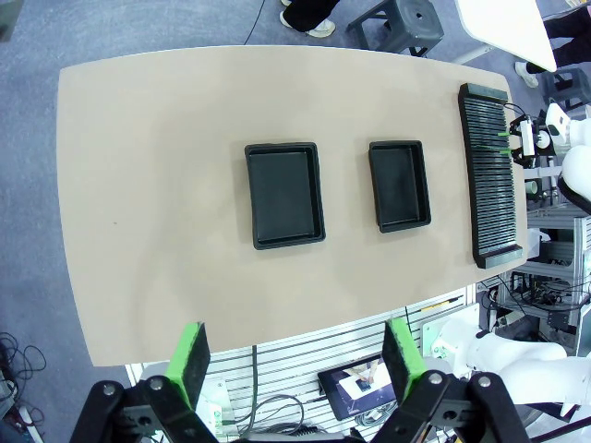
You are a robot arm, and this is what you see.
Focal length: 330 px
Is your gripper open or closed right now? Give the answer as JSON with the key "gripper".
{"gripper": "open"}
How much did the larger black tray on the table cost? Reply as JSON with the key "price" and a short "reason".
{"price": null, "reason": "I can't tell what the tray cost from a photo."}
How far apart are the spot at pixel (550, 424) and the long black ribbed rack at pixel (491, 176) in real space, point to point in centimeters? Reply in plain English.
The spot at pixel (550, 424) and the long black ribbed rack at pixel (491, 176) sit about 213.0 cm from each other.
closer one? the spot at pixel (262, 238) / the long black ribbed rack at pixel (491, 176)
Reply in plain English.
The nearer to the camera, of the spot at pixel (262, 238) and the long black ribbed rack at pixel (491, 176), is the spot at pixel (262, 238).
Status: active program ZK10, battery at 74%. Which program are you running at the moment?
I'm running program ZK10.
depth of the spot at pixel (274, 84)
(Unit: centimeters) Reply in plain English.
The range from the camera to the spot at pixel (274, 84) is 62.0 cm.
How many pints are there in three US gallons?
There are 24 US pints in three US gallons.
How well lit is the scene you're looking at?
Brightly and fairly evenly lit.
Estimate the camera's range to the spot at pixel (17, 302). (Unit: centimeters) Reply in plain English.
Looking through the camera, the spot at pixel (17, 302) is about 116.3 cm away.
